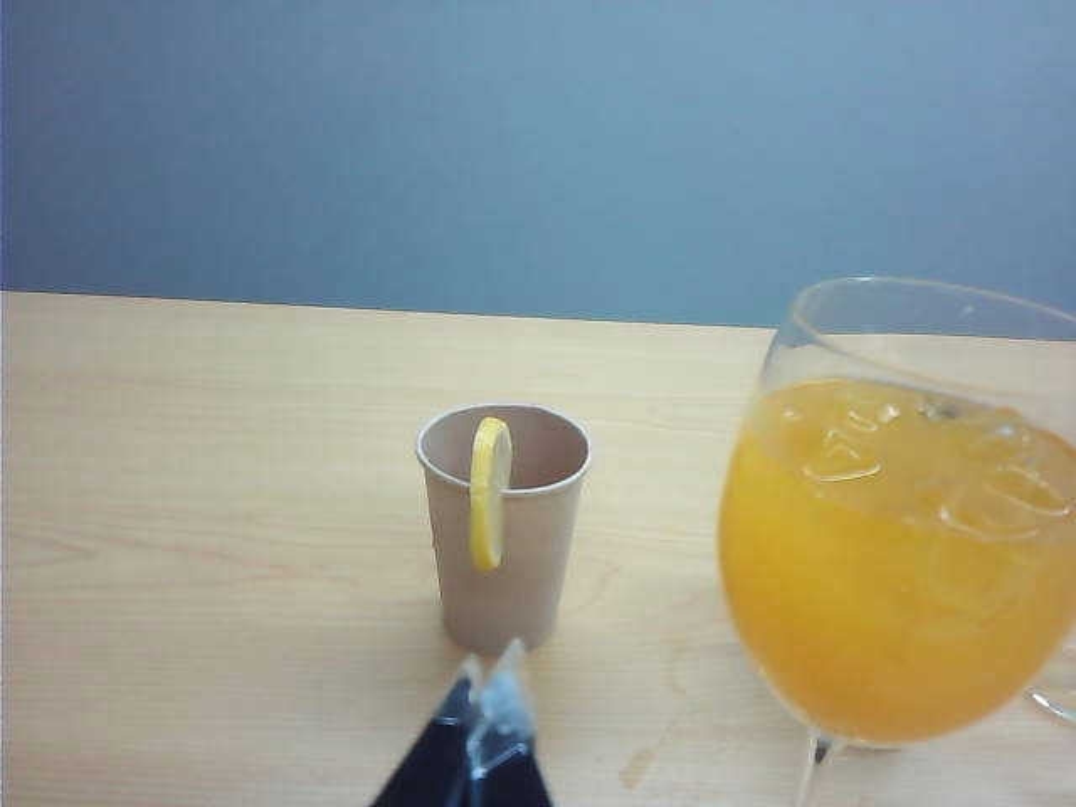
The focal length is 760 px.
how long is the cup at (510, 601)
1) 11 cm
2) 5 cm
1)
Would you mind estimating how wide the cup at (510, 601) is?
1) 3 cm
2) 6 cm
2)
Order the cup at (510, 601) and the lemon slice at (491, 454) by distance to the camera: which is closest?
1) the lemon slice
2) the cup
1)
